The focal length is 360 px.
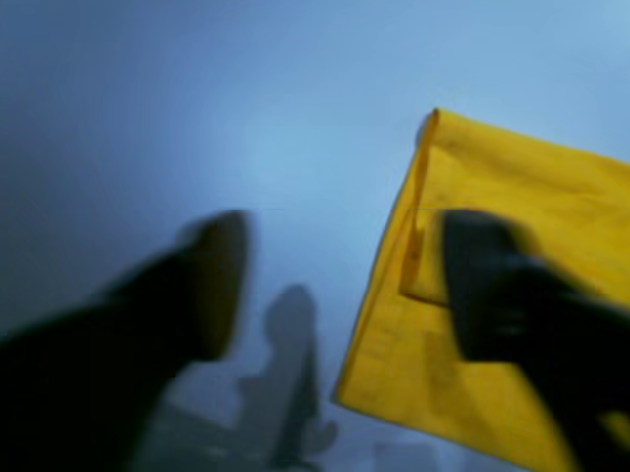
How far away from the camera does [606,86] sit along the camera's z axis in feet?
0.773

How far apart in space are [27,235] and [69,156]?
0.195ft

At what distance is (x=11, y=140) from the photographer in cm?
26.8

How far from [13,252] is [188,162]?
12.9 centimetres

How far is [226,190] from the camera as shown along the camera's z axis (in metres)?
0.248

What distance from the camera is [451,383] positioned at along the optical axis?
216 mm

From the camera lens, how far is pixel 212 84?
0.260m

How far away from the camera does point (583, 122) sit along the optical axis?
234 millimetres

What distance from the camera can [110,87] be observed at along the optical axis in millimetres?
266

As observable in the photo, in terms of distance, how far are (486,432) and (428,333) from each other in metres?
0.070

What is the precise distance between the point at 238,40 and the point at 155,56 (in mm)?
60

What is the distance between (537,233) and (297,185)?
0.540ft

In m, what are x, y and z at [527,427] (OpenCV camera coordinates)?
(0.132, 0.119, 0.207)

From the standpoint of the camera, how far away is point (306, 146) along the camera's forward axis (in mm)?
248

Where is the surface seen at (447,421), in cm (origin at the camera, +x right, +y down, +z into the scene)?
(8.3, 11.6, 21.4)

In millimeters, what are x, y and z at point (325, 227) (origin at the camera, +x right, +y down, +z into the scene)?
(8, -6, 239)

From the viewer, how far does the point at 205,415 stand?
23.1 centimetres

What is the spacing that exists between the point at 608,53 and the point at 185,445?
0.396 metres
